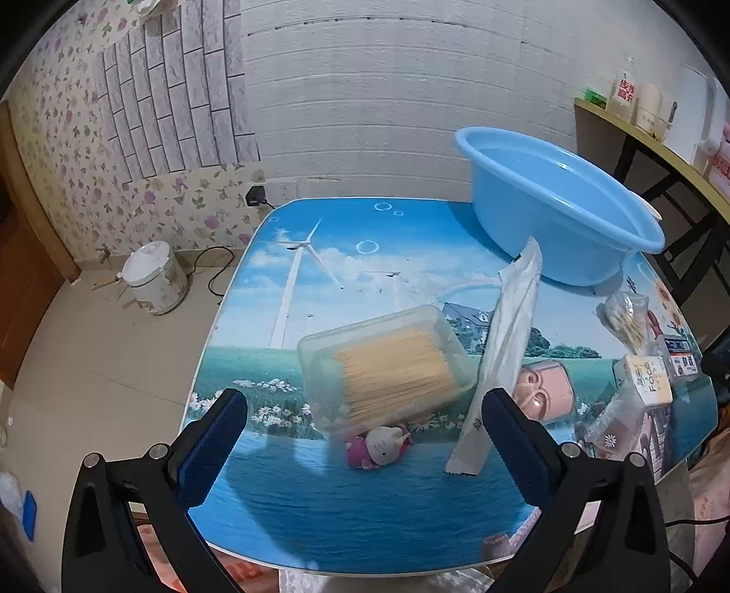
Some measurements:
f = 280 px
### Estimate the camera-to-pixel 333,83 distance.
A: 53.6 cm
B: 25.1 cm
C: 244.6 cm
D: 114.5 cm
A: 53.6 cm

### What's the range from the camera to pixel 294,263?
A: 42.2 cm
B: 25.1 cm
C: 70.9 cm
B: 25.1 cm

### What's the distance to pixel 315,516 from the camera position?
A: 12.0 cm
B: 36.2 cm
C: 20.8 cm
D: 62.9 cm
A: 12.0 cm

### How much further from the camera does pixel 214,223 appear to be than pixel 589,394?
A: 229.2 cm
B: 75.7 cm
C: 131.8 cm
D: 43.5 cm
B: 75.7 cm

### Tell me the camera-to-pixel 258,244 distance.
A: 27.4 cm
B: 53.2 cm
A: 27.4 cm

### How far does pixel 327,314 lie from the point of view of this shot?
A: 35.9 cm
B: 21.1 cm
B: 21.1 cm

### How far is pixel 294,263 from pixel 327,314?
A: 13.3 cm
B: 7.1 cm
B: 7.1 cm

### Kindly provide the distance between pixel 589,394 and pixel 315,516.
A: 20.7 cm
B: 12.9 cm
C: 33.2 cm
A: 20.7 cm

